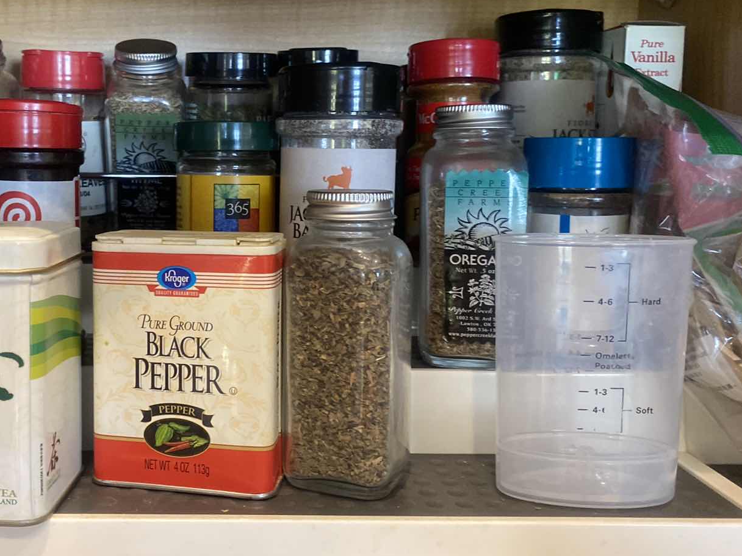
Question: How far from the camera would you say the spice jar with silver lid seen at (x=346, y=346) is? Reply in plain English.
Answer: 45 centimeters.

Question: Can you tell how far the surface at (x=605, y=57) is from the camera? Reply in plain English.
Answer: Approximately 57 centimeters.

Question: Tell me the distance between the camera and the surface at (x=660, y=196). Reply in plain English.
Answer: I'd say 52 centimeters.

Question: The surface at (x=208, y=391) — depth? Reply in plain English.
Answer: I'd say 46 centimeters.

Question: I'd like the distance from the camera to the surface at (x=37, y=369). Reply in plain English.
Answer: Around 44 centimeters.

